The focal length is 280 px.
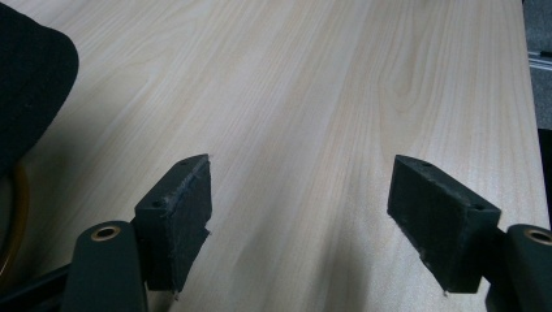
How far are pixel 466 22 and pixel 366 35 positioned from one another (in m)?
0.075

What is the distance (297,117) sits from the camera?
0.544 ft

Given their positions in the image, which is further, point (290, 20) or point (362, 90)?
point (290, 20)

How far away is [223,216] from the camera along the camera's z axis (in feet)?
0.448

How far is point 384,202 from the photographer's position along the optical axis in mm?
136

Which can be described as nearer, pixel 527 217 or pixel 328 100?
pixel 527 217

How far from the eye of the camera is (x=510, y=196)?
13.3 centimetres

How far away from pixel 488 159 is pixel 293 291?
119mm

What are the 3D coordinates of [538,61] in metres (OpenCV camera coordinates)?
(1.067, -0.385, 1.144)

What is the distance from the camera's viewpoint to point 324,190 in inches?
5.54

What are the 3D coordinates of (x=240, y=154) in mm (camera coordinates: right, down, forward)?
(-20, -1, 155)

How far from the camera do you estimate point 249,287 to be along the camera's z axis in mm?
119

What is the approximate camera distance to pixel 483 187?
0.136 meters

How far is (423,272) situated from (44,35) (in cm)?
18.2

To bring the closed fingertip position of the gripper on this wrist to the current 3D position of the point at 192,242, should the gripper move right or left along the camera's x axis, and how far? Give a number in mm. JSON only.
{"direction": "left", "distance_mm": 34}

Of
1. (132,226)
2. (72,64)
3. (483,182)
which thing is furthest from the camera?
(483,182)

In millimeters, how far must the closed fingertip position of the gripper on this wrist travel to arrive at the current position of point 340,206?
35

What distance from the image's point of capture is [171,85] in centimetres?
18.7

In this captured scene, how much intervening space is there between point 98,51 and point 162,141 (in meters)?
0.109

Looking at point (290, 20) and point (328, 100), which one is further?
point (290, 20)

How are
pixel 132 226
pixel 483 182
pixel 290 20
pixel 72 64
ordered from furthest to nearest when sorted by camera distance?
pixel 290 20 > pixel 483 182 > pixel 72 64 > pixel 132 226

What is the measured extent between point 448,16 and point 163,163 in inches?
8.89

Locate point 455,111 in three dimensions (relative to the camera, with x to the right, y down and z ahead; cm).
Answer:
(10.3, -2.6, 16.2)

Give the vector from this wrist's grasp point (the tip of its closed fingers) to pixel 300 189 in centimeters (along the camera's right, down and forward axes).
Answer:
(0.2, 0.9, 2.8)

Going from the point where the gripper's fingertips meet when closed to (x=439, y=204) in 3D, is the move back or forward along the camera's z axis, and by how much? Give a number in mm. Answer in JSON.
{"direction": "back", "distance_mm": 37}

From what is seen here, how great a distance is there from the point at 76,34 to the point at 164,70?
0.314ft

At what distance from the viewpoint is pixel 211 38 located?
0.691 feet
